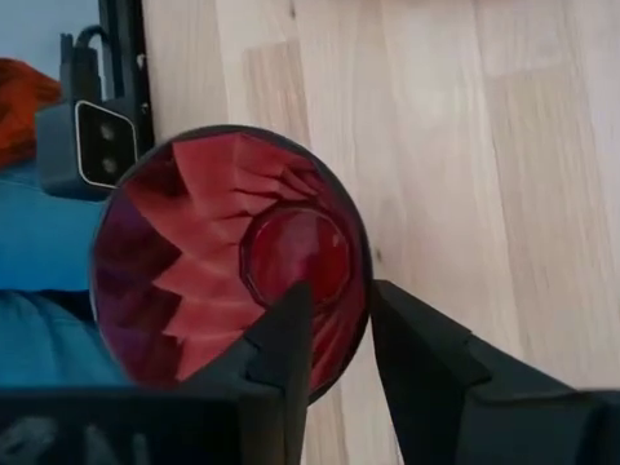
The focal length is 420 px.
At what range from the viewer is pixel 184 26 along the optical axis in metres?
0.25

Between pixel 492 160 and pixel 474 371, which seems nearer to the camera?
pixel 474 371

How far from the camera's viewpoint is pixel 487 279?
0.21 metres

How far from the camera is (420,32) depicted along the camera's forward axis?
0.22m

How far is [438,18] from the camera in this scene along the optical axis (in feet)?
0.72

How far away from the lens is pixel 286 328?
0.08 meters

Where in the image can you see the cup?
(231, 260)

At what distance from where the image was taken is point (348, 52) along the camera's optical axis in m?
0.23

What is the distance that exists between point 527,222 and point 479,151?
0.140ft

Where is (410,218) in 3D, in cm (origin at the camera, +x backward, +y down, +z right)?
(-22.0, -0.7, 5.3)

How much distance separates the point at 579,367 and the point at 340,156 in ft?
0.52

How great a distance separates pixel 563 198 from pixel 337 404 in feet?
0.51

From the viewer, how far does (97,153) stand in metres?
0.22

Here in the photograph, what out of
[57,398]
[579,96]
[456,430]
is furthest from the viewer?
[579,96]

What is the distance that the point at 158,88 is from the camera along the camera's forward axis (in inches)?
9.95

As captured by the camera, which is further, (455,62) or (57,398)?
(455,62)

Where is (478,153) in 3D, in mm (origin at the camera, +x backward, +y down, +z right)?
(-214, -41, 86)

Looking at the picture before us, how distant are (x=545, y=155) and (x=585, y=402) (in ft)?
0.65
